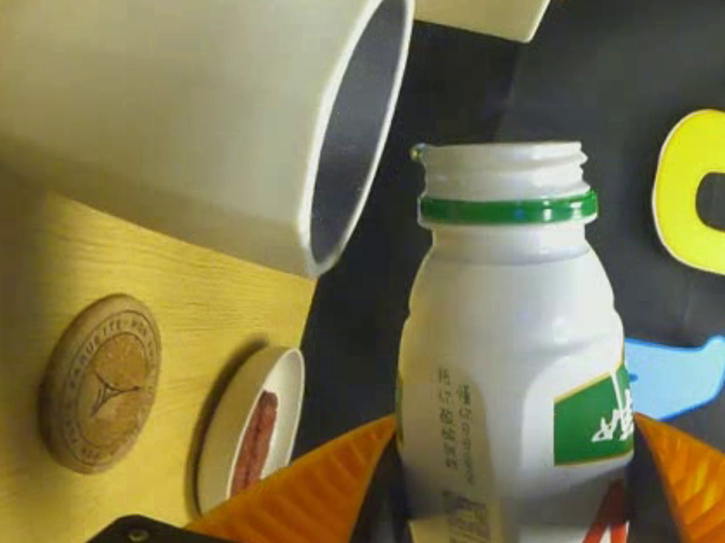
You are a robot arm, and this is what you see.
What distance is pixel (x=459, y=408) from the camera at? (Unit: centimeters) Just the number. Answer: 10.6
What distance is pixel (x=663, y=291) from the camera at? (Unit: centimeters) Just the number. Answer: 65.2
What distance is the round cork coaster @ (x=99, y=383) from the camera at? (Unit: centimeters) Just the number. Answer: 21.5
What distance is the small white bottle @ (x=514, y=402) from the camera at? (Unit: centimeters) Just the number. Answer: 9.9
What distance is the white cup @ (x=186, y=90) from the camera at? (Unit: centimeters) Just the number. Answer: 9.6
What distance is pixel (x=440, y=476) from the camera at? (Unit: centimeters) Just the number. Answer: 11.5
